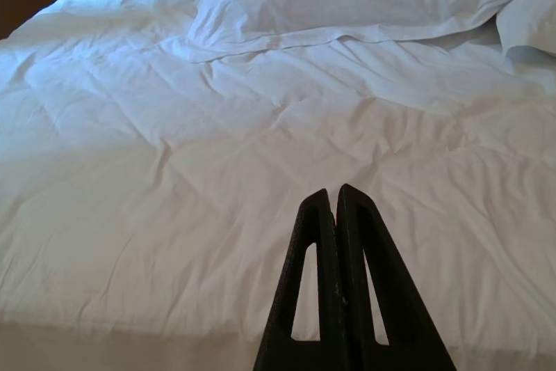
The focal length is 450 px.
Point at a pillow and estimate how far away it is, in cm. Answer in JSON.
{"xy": [273, 7], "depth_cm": 93.2}
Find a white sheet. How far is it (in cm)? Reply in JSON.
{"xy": [78, 190], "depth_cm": 62.1}
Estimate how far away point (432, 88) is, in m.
0.814
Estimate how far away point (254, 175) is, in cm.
63.8
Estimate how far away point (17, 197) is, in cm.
61.3
